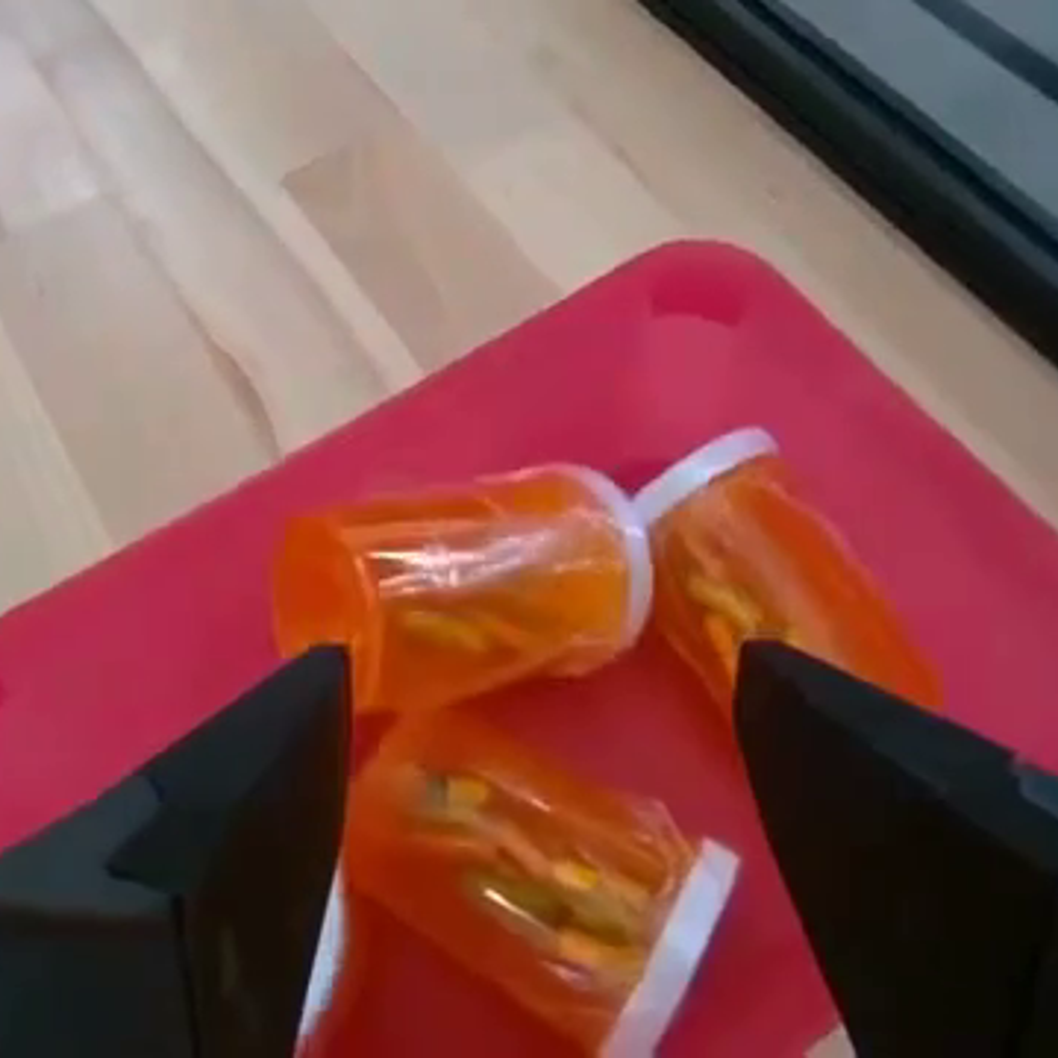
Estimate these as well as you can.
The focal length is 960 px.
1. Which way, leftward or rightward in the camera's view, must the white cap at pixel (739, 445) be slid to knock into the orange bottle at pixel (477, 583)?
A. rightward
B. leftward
B.
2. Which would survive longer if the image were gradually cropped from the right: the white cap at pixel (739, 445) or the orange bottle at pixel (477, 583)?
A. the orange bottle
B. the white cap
A.
